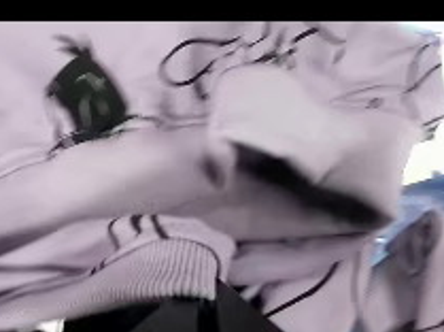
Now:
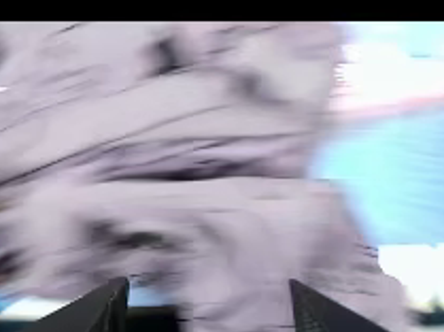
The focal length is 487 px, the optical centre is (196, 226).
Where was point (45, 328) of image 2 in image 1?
on the gripper
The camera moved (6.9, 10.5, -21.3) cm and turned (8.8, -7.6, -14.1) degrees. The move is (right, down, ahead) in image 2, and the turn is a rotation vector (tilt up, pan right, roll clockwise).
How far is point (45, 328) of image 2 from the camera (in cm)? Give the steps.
Same point in image 1: it moves with the camera, so can't triangulate
Estimated depth: about 14.5 cm
